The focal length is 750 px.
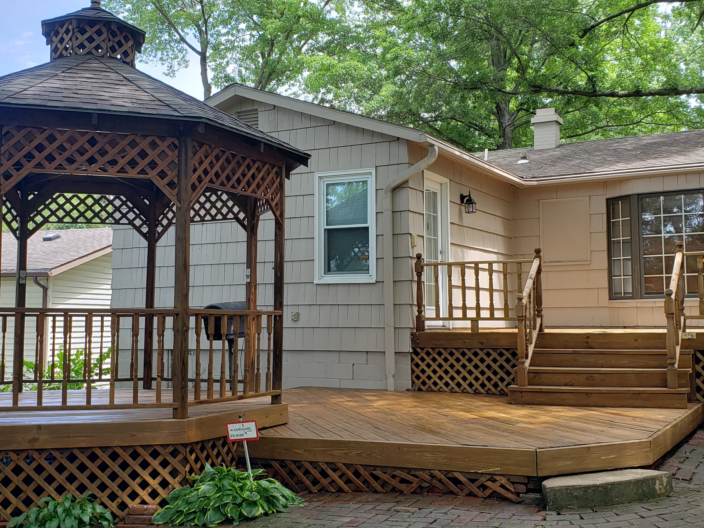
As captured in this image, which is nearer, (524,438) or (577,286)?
(524,438)

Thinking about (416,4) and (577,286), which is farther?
(416,4)

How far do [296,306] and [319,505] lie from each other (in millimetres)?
4243

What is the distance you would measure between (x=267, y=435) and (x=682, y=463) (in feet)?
10.7

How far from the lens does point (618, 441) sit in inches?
206

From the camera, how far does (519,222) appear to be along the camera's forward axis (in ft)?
37.0

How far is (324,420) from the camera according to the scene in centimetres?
657

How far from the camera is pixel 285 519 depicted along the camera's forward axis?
16.0ft

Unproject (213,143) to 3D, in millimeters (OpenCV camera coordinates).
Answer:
(-1066, -926, 5791)

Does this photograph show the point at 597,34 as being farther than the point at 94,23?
Yes

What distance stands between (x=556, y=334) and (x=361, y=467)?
12.3 feet

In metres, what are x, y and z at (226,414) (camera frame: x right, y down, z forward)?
(-0.96, 1.16, 5.77)

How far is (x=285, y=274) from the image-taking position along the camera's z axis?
9485 mm

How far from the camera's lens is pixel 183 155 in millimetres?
5549

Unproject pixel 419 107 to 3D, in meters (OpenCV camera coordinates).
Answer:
(1.73, -4.01, 19.28)

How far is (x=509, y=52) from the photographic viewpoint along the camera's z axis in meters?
18.5

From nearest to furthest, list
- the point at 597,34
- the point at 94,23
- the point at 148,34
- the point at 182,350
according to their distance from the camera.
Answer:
the point at 182,350 < the point at 94,23 < the point at 597,34 < the point at 148,34

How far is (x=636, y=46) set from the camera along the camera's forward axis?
1873cm

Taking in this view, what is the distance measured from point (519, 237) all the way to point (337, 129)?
362cm

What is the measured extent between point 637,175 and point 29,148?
7848mm

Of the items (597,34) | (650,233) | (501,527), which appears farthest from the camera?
(597,34)

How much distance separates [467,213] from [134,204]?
4.36 meters

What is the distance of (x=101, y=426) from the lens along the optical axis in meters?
5.22
